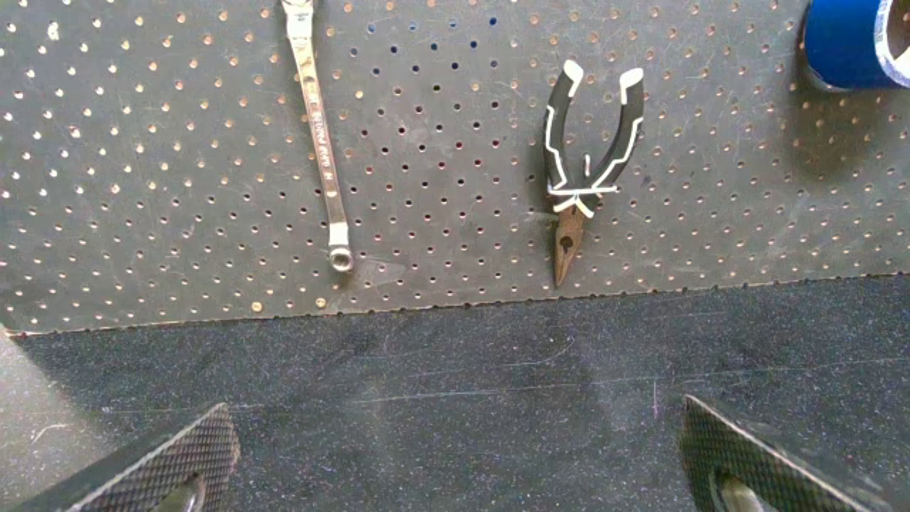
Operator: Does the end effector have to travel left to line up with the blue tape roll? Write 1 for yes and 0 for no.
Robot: 0
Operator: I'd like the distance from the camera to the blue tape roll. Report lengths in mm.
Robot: Approximately 273 mm.
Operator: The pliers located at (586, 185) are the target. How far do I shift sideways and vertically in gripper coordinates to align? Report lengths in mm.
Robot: The sideways and vertical offset from the gripper's axis to the pliers located at (586, 185) is 85 mm right and 27 mm down.
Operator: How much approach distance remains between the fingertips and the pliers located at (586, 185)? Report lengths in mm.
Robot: I'd say 254 mm.
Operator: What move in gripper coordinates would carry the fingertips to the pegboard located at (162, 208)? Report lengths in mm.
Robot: Move the gripper 223 mm left, 44 mm down and 232 mm forward.
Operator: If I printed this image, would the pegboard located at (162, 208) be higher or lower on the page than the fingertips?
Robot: The pegboard located at (162, 208) is higher in the image.
